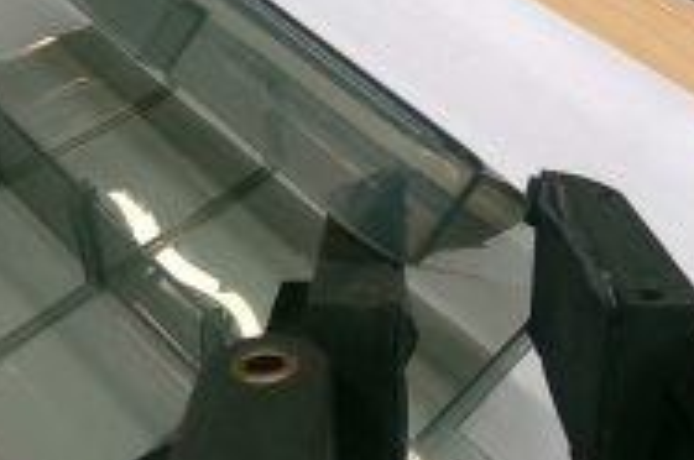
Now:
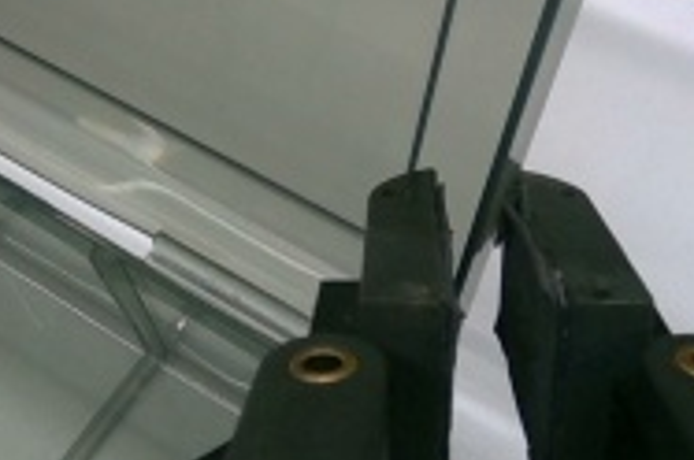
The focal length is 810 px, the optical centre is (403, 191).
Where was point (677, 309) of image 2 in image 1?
out of view
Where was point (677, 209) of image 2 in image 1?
out of view
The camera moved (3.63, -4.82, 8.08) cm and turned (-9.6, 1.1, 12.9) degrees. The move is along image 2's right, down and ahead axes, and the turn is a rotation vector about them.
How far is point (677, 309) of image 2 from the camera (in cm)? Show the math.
Same point in image 1: out of view, so can't triangulate
Estimated depth ≈ 16.6 cm
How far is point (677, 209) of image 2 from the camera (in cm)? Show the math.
Same point in image 1: out of view, so can't triangulate
Estimated depth ≈ 17.9 cm
